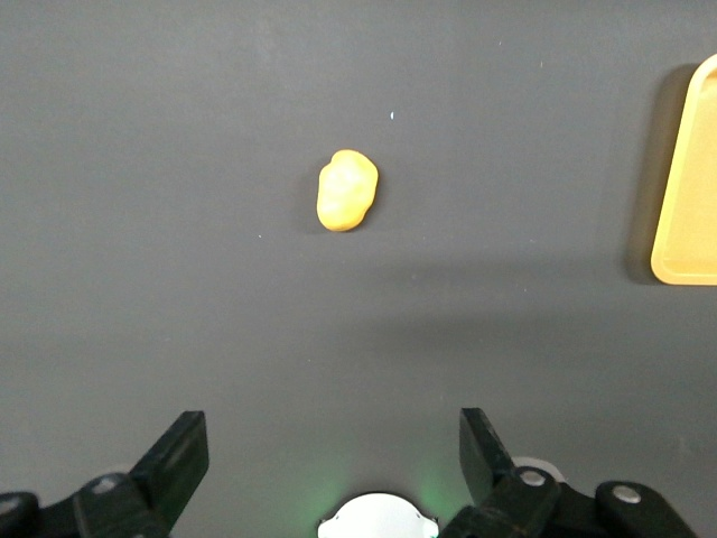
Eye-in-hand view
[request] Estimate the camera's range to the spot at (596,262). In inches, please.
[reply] Roughly 21.2 in.
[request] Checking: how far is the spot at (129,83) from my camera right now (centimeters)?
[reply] Somewhere near 48.7 cm.
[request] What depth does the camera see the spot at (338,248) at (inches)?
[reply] It's 21.2 in away.
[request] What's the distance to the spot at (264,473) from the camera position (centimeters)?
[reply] It's roughly 62.6 cm from the lens.
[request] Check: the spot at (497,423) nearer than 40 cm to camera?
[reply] no
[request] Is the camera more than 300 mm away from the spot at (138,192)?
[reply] yes
